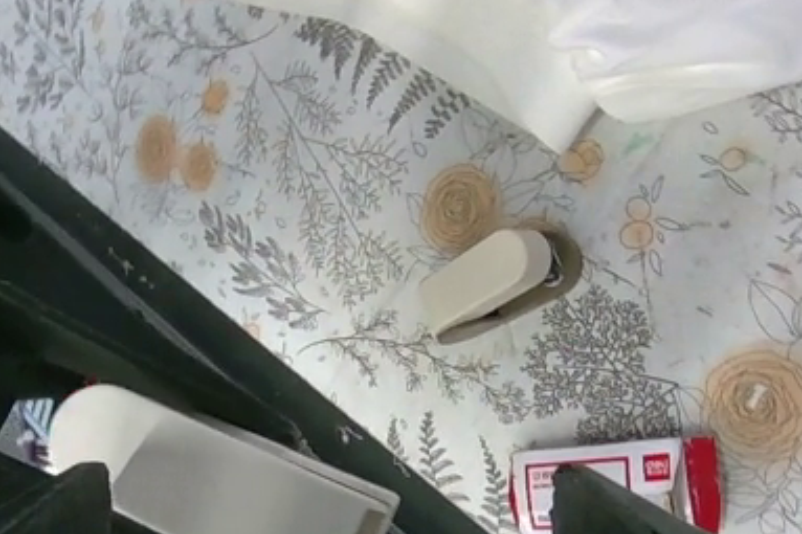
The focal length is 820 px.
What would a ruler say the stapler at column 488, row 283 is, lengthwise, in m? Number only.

0.07

